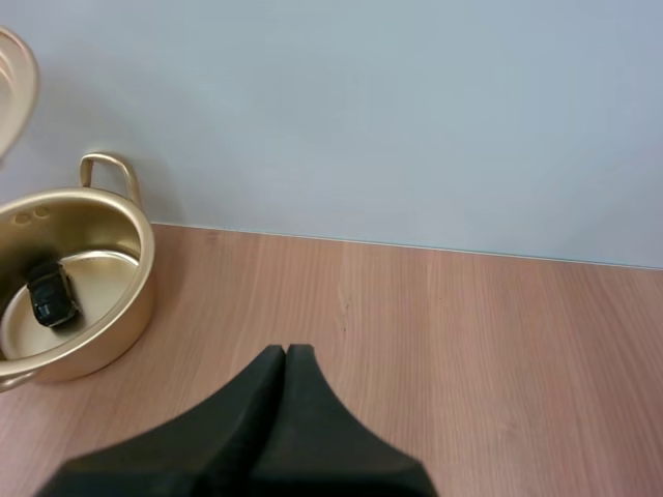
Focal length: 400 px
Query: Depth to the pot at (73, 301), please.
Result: 34.2 centimeters
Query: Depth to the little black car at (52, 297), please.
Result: 33.4 centimeters
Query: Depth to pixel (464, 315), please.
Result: 35.7 centimeters
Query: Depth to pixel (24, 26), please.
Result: 25.8 centimeters
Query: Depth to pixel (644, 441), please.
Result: 29.8 centimeters
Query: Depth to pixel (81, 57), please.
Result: 27.1 centimeters
